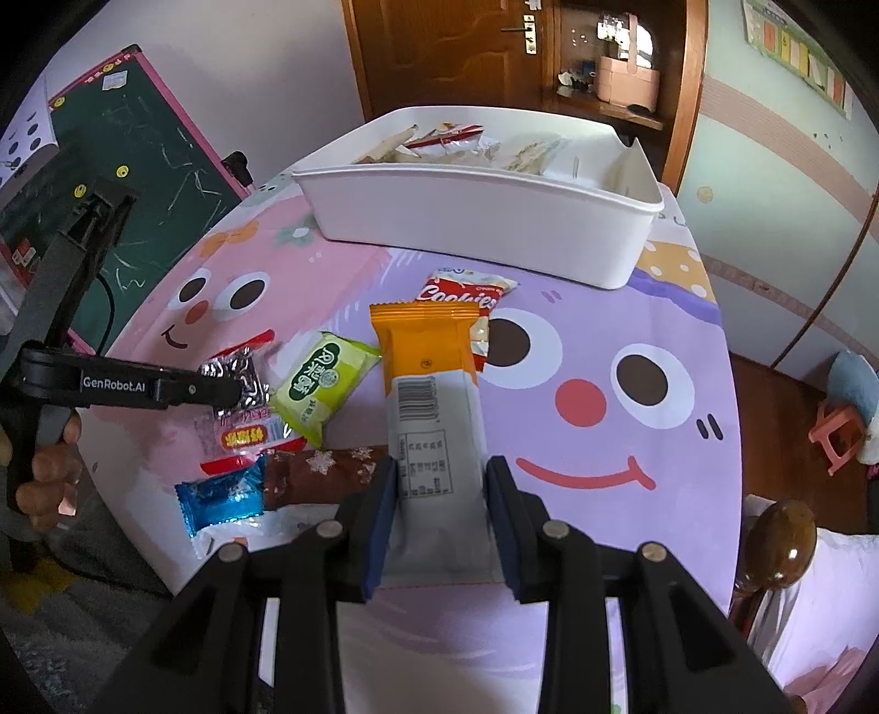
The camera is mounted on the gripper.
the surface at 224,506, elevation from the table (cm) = 1.8
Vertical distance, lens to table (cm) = 17.4
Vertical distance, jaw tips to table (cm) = 4.6
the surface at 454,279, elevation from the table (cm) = 1.5
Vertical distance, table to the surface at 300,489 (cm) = 1.8
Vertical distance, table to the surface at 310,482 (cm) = 1.7
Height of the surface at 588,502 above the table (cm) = 0.0
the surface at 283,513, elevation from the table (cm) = 1.7
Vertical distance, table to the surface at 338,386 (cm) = 1.5
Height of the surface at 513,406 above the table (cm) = 0.0
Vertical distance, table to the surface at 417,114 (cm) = 7.7
